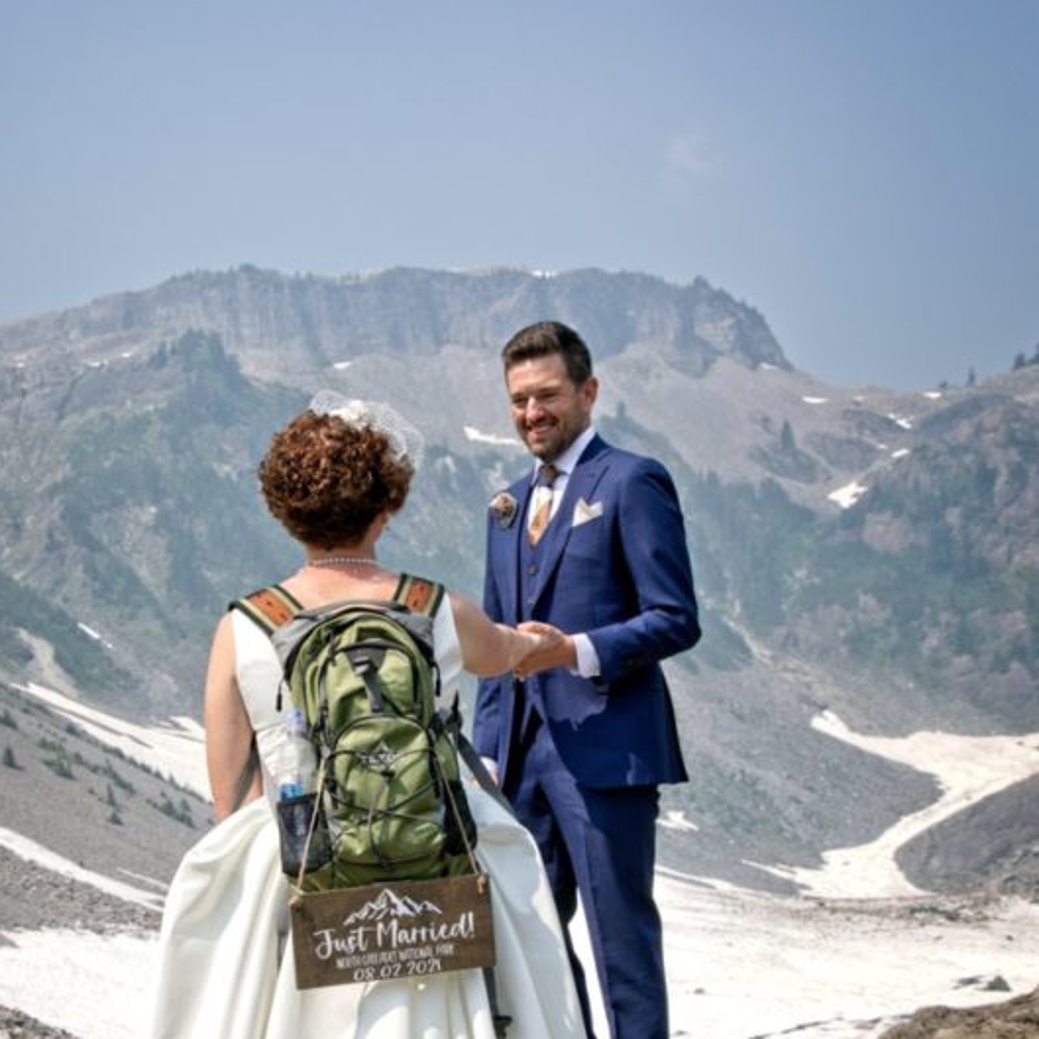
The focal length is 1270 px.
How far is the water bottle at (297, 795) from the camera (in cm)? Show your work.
Opposite edges: (297, 709), (297, 882)
True span ≈ 39.9 cm
Span in the image = 882 - 709 = 173 px
Distance from the camera = focal length * true span / span in the image = 1270 * 39.9 / 173 = 292.9 cm
